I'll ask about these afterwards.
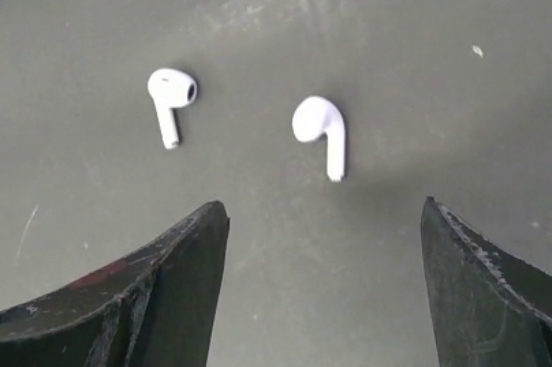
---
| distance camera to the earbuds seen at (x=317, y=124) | 19.7 centimeters |
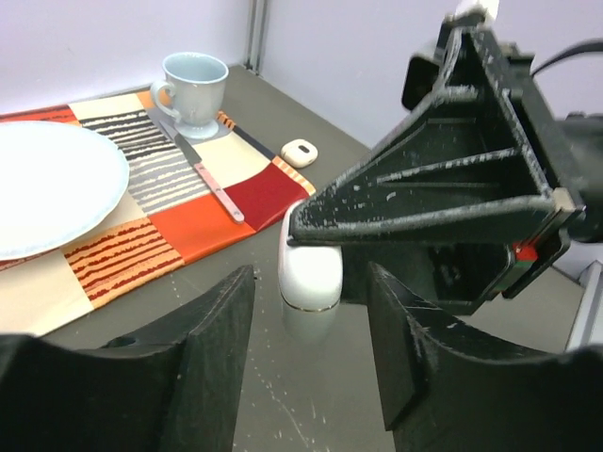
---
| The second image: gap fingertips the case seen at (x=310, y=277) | 2.8 centimeters |
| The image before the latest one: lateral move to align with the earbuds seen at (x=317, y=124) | left by 0.3 centimeters |
